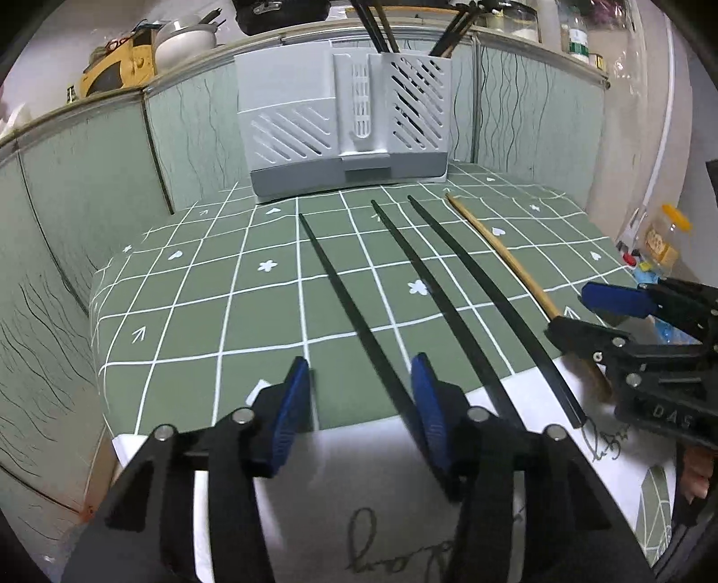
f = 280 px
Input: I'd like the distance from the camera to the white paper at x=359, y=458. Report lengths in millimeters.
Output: The camera is 96 mm from the white paper at x=359, y=458.
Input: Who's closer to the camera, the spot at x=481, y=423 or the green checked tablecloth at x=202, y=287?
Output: Going with the spot at x=481, y=423.
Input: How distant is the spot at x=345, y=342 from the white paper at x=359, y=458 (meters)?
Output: Best guess: 0.061 m.
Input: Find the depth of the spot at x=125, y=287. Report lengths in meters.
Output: Roughly 0.185 m.
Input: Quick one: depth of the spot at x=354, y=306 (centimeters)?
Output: Roughly 15.9 cm from the viewpoint.
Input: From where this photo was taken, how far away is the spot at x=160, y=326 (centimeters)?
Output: Roughly 15.2 cm.
